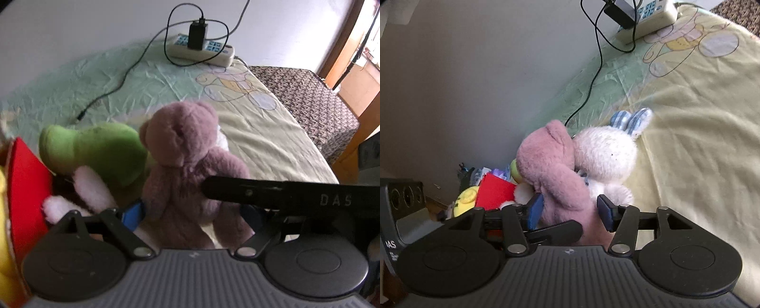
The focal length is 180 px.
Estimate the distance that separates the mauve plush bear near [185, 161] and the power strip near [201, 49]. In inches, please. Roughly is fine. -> 14 inches
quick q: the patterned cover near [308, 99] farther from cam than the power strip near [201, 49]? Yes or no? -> yes
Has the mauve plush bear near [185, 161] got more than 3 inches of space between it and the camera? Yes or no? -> yes
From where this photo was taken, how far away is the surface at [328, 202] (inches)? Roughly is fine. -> 3 inches
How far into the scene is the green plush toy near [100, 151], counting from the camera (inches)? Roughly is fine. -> 6 inches
